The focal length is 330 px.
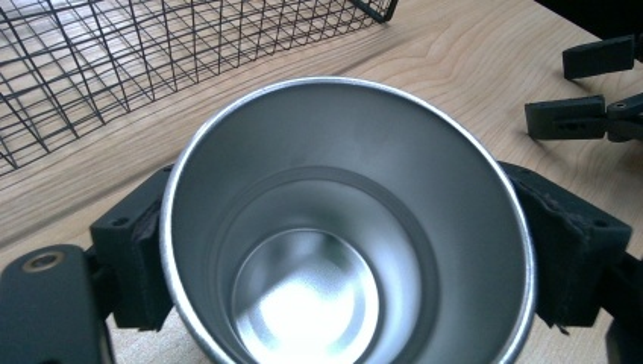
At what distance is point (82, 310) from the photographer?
0.05 m

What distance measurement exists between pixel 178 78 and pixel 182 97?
1.5cm

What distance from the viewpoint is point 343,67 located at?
0.742 feet

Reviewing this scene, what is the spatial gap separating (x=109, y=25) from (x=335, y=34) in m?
0.15

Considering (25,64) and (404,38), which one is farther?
(404,38)

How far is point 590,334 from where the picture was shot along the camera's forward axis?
0.495 feet

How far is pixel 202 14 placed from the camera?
23.0 centimetres

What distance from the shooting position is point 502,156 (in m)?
0.21

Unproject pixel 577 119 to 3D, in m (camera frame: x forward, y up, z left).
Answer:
(0.189, 0.037, -0.148)

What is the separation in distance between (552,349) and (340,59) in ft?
0.66

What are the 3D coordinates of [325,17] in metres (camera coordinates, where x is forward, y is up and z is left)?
(0.255, 0.128, -0.003)

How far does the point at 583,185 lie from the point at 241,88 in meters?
0.22

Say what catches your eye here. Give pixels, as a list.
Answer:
- black wire basket (114,61)
- shiny steel cup (341,228)

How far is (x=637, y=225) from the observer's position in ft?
0.63

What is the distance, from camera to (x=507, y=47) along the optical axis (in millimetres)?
280

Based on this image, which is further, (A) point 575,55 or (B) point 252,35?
(A) point 575,55

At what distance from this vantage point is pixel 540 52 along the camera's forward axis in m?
0.29

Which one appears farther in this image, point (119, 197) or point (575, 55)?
point (575, 55)
